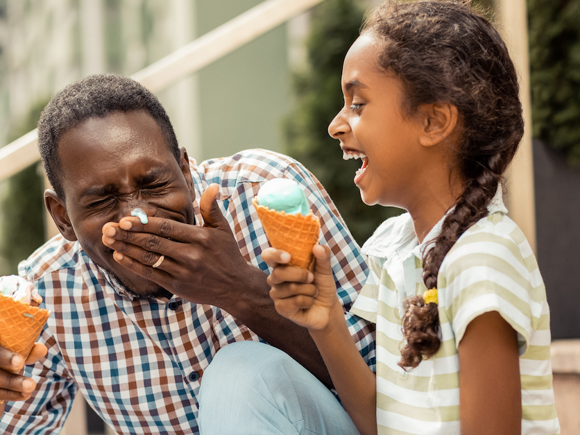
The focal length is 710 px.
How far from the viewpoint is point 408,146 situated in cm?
160

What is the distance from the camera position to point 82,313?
2.05m

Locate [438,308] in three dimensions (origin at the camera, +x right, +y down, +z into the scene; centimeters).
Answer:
(31, 19, 147)

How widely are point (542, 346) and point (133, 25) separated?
10.2 meters

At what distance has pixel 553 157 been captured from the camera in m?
2.82

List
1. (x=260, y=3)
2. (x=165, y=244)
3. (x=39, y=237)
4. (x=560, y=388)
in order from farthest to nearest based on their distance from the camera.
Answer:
(x=260, y=3)
(x=39, y=237)
(x=560, y=388)
(x=165, y=244)

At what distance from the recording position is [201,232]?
161 centimetres

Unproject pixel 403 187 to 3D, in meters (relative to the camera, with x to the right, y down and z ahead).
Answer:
(0.26, -0.07, 1.63)

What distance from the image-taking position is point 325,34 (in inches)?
170

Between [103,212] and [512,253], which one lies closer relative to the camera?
[512,253]

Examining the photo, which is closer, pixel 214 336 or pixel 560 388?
pixel 214 336

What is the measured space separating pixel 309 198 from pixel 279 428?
657 millimetres

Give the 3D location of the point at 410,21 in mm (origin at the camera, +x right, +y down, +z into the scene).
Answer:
(277, -452, 1631)

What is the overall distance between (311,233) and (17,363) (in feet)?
2.27

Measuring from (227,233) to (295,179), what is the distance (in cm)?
39

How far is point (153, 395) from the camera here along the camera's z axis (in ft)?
6.50

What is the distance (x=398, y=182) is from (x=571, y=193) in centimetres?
150

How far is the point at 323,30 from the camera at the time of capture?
4.32 metres

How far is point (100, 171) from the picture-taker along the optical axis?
68.8 inches

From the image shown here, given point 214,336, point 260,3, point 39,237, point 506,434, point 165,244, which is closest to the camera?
point 506,434

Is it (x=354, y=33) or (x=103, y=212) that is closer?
(x=103, y=212)

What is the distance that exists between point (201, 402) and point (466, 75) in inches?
36.7

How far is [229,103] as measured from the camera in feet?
23.4
